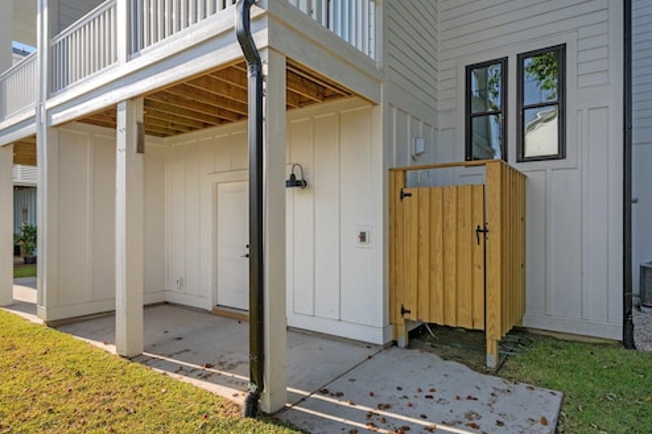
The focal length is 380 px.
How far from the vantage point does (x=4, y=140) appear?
22.0ft

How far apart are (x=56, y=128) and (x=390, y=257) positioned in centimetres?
516

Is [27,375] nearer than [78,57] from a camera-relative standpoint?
Yes

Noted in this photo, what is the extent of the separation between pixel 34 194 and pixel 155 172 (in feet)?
41.9

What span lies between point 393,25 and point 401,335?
3894 mm

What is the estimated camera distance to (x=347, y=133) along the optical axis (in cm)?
482

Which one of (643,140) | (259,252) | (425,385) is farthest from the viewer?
(643,140)

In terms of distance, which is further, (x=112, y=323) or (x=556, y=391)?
(x=112, y=323)

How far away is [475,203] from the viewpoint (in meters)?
4.04

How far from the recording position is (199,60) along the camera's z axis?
3.62 meters

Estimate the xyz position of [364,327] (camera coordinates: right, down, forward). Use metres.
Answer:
(0.48, 1.37, 4.66)

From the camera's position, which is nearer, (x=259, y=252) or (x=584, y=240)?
(x=259, y=252)

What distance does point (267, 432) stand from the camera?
8.97 ft

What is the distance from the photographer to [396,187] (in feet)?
15.2

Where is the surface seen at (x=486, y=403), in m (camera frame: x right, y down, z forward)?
(1.37, 1.58, 3.19)

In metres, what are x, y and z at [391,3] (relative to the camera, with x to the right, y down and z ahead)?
(0.83, -2.68, 4.77)

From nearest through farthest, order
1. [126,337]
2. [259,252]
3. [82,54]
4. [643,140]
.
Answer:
[259,252] < [126,337] < [82,54] < [643,140]

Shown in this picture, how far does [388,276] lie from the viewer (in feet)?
15.2

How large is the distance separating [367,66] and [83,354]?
4.56 metres

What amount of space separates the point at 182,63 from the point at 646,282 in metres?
7.32

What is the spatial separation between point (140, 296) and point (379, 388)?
9.28ft

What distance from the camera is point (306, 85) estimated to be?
4373mm

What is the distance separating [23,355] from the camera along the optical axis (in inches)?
169
